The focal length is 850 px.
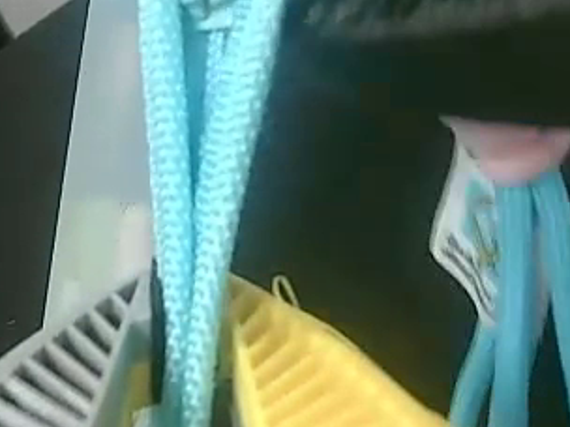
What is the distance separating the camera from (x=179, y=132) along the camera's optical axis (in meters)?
0.120

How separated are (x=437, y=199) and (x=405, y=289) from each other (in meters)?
0.035

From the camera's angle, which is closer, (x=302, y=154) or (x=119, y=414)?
(x=119, y=414)

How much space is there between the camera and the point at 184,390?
11.5cm

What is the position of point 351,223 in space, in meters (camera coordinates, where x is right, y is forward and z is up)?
(0.023, 0.292, -0.003)

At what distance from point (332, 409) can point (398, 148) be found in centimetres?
21.5

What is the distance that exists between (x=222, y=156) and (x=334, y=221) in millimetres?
180

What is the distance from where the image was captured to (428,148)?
11.88 inches

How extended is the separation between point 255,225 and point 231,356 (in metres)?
0.188

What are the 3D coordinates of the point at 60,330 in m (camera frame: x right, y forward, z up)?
(-0.028, 0.108, -0.015)

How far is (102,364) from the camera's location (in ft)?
0.333

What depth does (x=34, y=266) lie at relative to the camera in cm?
31.9

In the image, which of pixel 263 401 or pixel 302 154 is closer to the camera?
pixel 263 401

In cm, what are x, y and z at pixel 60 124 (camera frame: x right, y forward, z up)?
(-9.6, 36.1, 3.8)

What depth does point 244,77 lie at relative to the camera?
4.55 inches

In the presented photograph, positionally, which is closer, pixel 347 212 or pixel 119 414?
pixel 119 414

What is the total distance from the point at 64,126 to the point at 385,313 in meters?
0.169

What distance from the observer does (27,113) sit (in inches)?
14.64

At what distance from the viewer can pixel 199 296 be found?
115mm

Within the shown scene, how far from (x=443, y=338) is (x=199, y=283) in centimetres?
15.8

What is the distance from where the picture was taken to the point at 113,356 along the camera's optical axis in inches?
4.02
